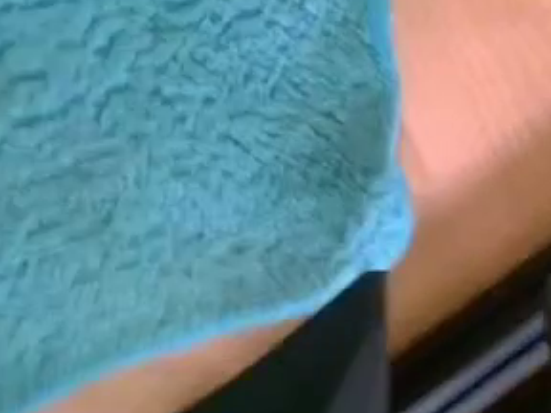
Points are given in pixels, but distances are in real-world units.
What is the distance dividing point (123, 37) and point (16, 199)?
39 millimetres

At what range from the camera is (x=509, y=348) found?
183 millimetres

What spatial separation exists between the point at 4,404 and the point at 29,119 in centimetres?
6.9

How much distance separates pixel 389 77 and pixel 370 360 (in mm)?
73

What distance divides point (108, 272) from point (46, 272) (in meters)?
0.01

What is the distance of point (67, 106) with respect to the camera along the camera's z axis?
0.13m

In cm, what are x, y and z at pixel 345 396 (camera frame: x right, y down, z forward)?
(0.9, 2.3, 7.5)

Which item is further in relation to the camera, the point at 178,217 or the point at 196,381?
the point at 196,381

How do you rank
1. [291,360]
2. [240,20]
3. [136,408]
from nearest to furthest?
[291,360], [240,20], [136,408]

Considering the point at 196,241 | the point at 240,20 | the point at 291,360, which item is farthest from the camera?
the point at 196,241

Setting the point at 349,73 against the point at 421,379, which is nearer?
the point at 349,73

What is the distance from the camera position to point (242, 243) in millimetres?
153

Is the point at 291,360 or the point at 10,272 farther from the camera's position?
the point at 10,272

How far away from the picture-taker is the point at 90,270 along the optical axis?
147 mm

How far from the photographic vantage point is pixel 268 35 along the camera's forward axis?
0.13 meters

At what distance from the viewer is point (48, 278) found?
5.72 inches

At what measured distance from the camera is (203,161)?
0.463ft

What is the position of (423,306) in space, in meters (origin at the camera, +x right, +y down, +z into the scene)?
(0.045, 0.031, 0.186)

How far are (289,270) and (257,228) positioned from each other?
0.59 inches

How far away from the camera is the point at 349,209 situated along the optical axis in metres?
0.15

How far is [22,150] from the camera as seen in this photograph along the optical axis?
131mm

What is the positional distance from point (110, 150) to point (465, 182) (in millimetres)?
92

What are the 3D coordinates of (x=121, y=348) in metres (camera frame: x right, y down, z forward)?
(-0.035, 0.034, 0.159)
